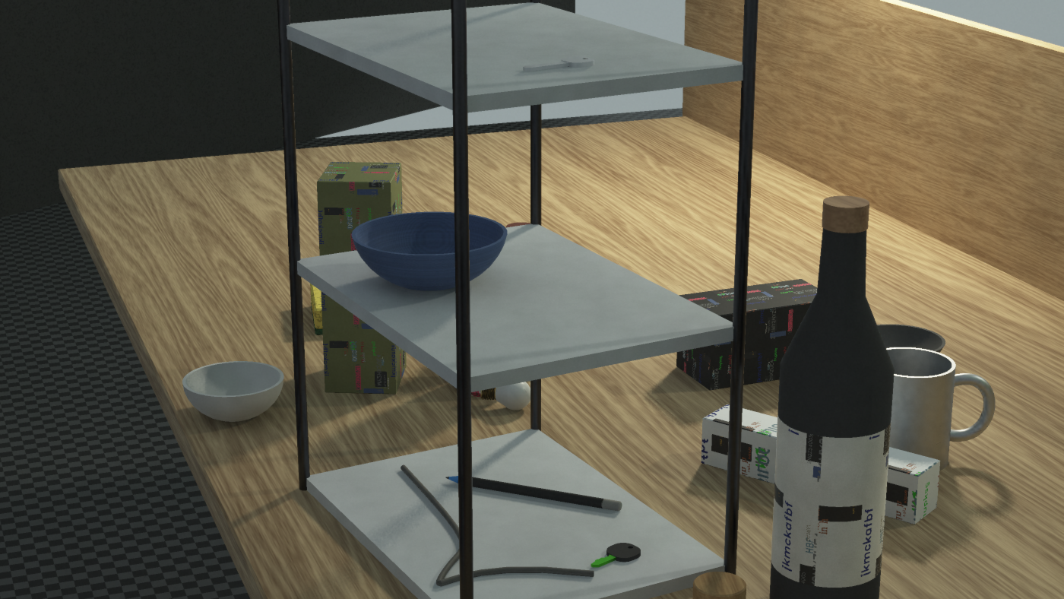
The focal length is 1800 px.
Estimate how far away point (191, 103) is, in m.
5.660
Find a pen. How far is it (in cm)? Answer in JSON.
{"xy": [543, 493], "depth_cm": 142.7}
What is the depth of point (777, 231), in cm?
218.5
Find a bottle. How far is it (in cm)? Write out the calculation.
Location: (833, 429)
Opposite edges: (779, 395), (891, 401)
Size in the image = √((891 − 779)² + (401 − 395)²) = 112 px
True size ≈ 7.4 cm
Distance from the camera = focal length × true size / size in the image = 1800 × 7.4 / 112 = 118.9 cm
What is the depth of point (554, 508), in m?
1.415
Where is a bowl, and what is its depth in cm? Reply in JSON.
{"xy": [425, 241], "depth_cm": 140.1}
